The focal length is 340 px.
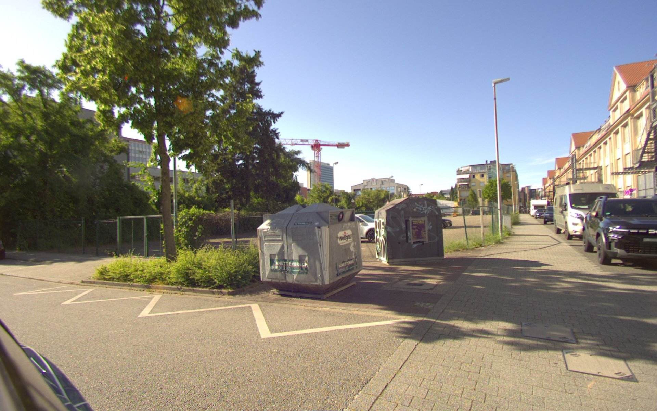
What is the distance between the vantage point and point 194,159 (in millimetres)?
7762

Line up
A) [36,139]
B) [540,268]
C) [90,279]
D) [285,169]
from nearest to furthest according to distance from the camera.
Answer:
[540,268] → [90,279] → [36,139] → [285,169]

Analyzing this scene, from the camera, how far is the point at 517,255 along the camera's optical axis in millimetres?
10343

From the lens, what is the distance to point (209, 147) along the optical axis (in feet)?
25.5

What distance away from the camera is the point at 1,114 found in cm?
2055

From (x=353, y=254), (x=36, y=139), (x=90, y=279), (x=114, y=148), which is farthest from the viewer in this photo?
(x=114, y=148)

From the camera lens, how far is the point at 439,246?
934 centimetres

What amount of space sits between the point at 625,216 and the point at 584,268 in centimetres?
185

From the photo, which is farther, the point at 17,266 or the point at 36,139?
the point at 36,139

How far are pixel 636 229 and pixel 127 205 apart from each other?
29103mm

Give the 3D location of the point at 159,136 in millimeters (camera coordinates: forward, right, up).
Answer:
(8883, -4258, 1712)

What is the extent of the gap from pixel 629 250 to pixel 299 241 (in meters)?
7.45

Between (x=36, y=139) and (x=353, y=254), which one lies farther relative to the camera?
(x=36, y=139)

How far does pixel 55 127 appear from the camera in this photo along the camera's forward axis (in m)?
22.7

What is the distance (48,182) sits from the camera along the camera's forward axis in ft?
72.3

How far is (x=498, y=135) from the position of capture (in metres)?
14.7

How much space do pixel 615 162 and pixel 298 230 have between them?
260 feet

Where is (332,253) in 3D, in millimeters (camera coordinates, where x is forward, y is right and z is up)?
(5834, 160, -819)

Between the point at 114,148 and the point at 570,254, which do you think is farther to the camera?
the point at 114,148

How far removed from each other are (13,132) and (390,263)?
81.6 feet

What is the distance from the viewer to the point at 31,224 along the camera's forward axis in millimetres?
21254

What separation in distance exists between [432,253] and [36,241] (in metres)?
24.6

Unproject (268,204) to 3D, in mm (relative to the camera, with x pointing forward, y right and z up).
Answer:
(41212, -6673, -46)
